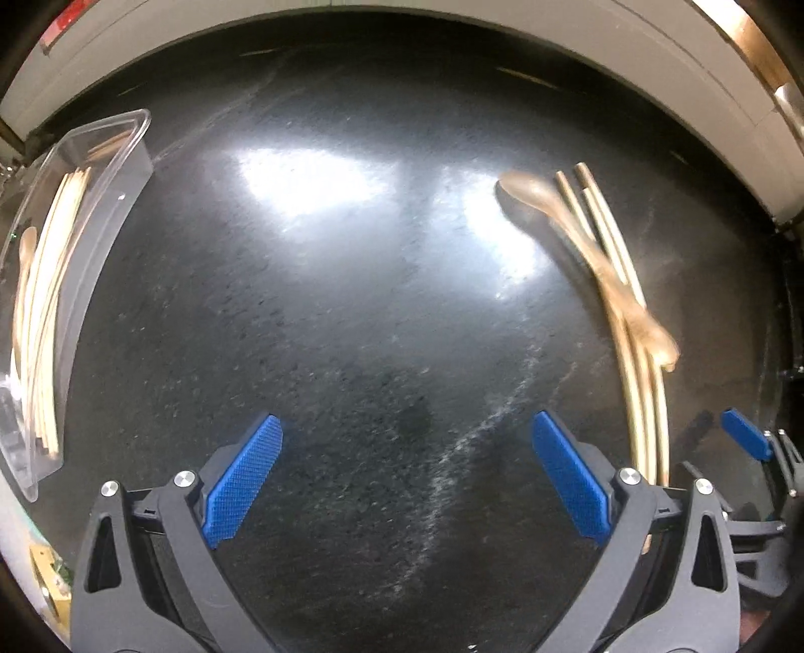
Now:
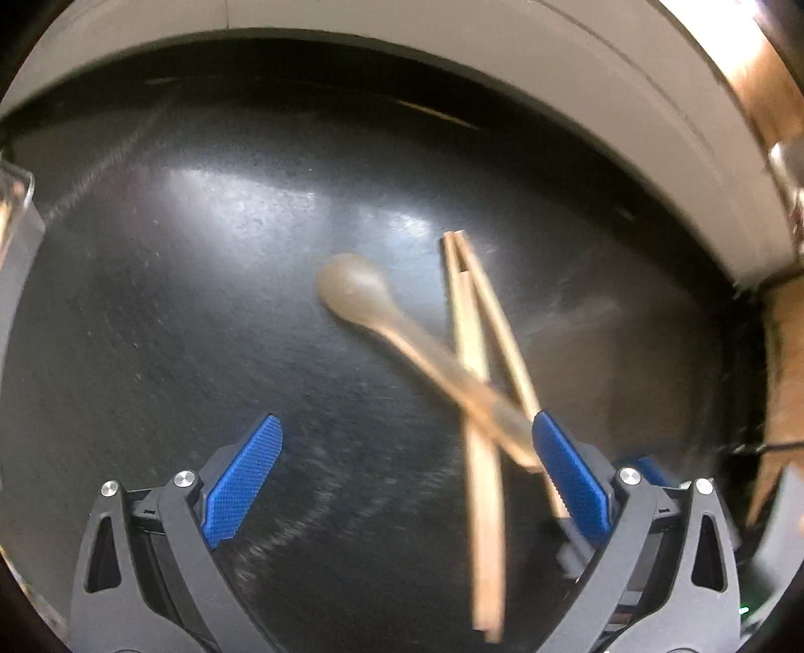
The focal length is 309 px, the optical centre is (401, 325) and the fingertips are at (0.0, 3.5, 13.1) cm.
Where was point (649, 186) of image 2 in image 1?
[692, 131]
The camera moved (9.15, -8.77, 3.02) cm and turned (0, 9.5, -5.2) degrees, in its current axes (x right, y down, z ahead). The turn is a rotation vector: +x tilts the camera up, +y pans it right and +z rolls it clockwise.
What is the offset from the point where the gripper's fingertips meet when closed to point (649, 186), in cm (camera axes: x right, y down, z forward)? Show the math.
In image 1: (692, 131)
Lens distortion: too large to triangulate
Depth ≈ 18.0 cm
Right of the camera ≈ 21.3 cm
Down from the camera ≈ -12.0 cm
Offset = (right, down, depth) - fingertips = (21.3, -12.0, 18.0) - (0.0, 3.5, 13.1) = (21.3, -15.5, 4.9) cm
If I closed now, would that point be between the fingertips? no
